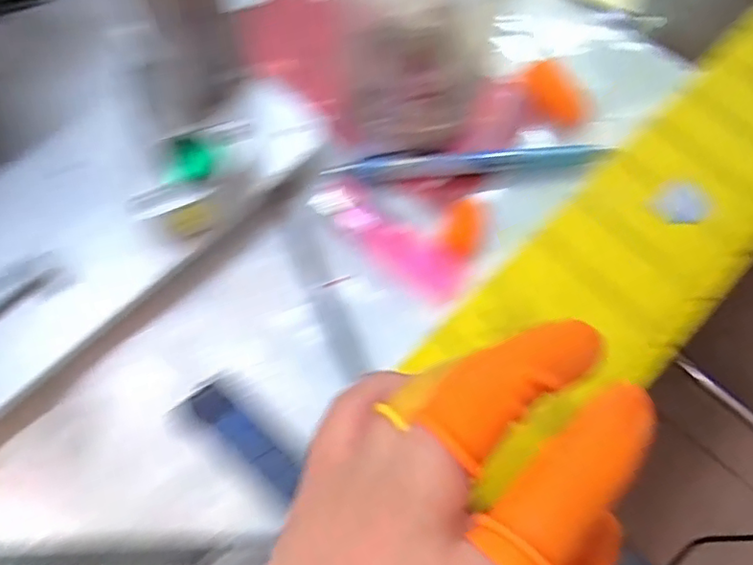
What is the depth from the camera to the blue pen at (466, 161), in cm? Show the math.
Edge pixels: (321, 172), (603, 155)
Actual size across the view ≈ 14.6 cm
Size in pixels = √((603 − 321)² + (172 − 155)²) = 283 px
Focal length ≈ 580 px
Distance = focal length × actual size / size in pixels = 580 × 14.6 / 283 = 29.9 cm
